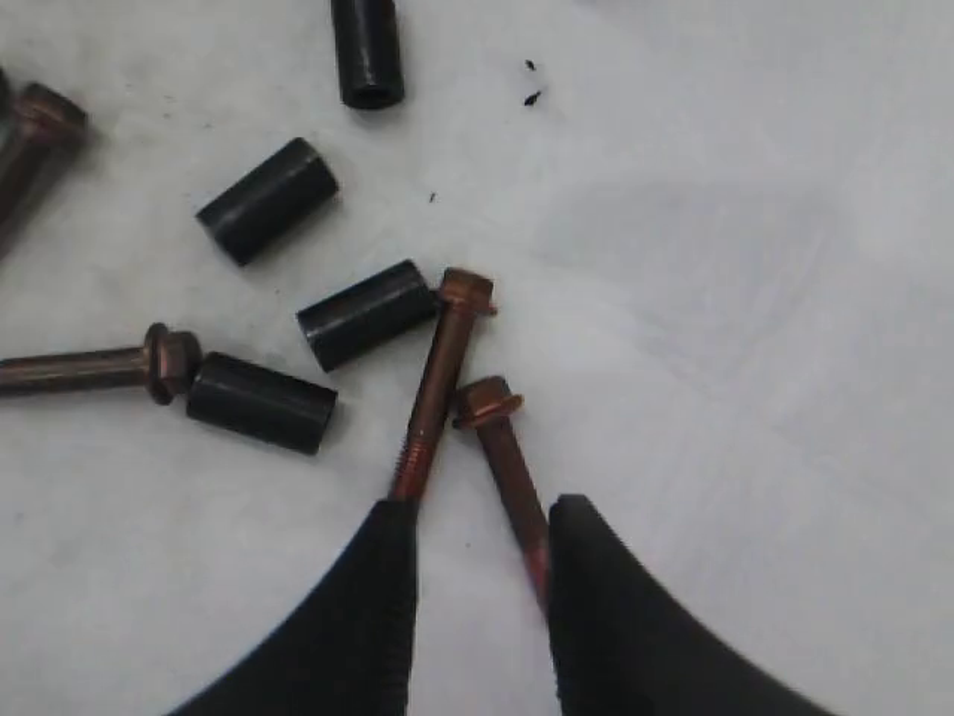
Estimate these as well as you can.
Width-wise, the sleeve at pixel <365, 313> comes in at 1.7 cm.
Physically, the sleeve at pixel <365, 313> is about 3.4 cm in length.
